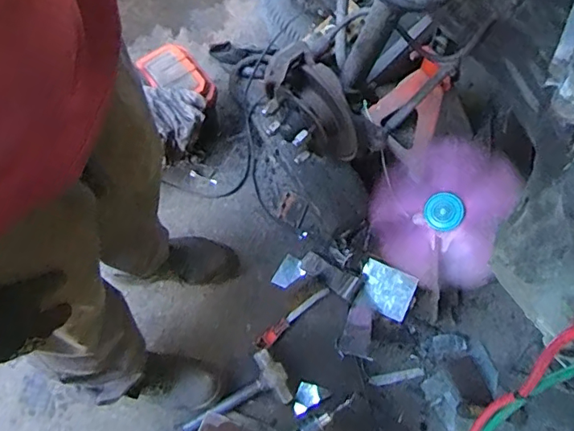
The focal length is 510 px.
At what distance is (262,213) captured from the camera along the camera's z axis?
1.34 metres

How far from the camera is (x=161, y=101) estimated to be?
47.70 inches

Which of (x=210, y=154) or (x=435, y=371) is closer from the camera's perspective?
(x=435, y=371)

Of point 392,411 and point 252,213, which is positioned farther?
point 252,213

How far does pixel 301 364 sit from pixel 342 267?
252 mm

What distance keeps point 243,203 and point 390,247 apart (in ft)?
1.30

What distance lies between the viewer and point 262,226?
132.5 cm

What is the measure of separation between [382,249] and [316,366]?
31.7 cm

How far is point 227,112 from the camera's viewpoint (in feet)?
4.71

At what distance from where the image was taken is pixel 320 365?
1180mm

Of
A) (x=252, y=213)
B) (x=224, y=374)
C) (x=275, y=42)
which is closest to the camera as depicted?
(x=224, y=374)

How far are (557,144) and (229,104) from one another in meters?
1.07

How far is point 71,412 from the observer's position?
115.8 cm

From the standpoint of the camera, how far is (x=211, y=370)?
116.4 cm

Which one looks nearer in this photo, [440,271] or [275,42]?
[440,271]

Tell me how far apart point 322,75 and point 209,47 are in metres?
0.77

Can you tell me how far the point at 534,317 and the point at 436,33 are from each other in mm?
630

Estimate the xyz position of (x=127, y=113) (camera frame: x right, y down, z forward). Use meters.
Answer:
(-0.203, -0.130, 0.653)

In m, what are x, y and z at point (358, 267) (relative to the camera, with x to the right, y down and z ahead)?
(0.176, 0.127, 1.250)

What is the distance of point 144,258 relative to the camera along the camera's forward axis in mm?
980

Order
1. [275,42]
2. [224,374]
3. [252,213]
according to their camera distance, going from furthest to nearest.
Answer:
[275,42], [252,213], [224,374]

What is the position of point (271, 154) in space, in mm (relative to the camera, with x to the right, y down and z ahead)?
(-43, -165, 1388)

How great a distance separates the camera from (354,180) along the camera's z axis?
1245 mm
